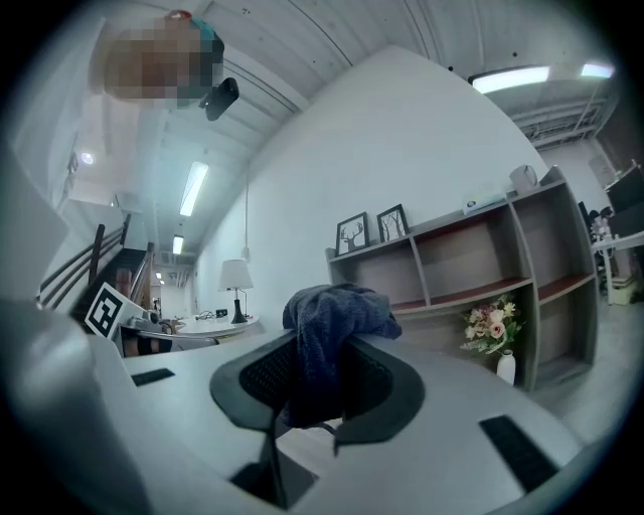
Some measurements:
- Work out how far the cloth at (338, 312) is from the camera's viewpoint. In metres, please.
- 0.094 m from the camera.
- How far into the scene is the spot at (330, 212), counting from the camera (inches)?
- 31.2 in, roughly.
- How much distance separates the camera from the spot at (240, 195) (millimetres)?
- About 1704 mm from the camera.
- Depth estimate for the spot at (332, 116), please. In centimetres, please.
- Looks like 85.0 cm.
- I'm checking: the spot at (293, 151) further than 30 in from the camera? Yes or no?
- Yes.
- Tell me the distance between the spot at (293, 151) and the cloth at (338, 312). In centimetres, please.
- The distance is about 136.0 cm.
